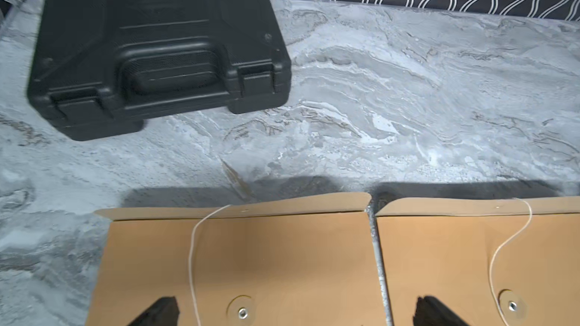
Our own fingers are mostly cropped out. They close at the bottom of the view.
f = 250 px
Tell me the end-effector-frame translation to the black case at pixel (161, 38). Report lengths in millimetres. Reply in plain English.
132 mm to the left, 87 mm up and 206 mm forward from the fingertips.

